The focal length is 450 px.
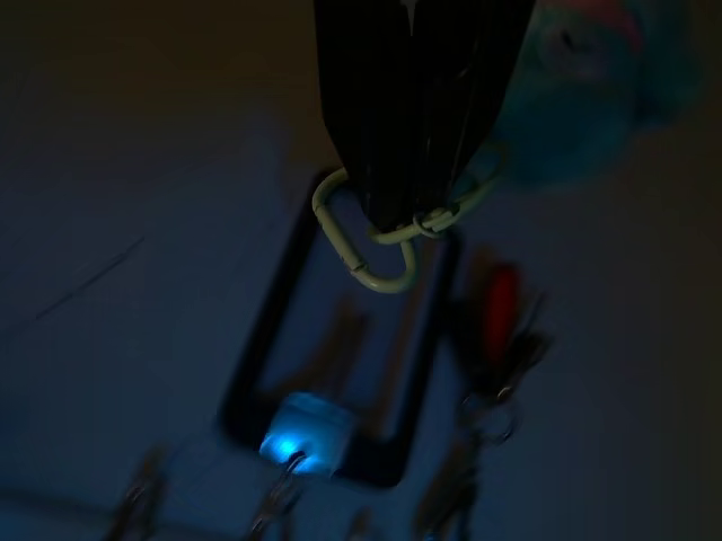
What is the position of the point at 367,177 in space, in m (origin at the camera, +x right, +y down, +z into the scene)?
(0.001, -0.019, 0.083)

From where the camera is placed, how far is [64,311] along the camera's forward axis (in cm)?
11.5

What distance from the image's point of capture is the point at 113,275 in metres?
0.12

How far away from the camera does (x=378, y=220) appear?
0.09 metres

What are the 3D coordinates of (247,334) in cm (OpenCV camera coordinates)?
(-3.3, 1.6, 12.9)

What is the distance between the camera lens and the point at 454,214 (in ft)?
0.31

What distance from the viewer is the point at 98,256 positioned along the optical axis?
0.12 m

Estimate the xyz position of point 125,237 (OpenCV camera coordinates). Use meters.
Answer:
(-0.065, -0.011, 0.123)

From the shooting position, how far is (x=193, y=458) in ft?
0.39

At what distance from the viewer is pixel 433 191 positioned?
0.08m

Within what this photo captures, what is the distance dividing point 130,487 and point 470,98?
0.12 metres

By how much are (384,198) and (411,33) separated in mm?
29

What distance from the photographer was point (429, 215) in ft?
0.29

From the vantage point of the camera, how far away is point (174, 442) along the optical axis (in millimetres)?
118
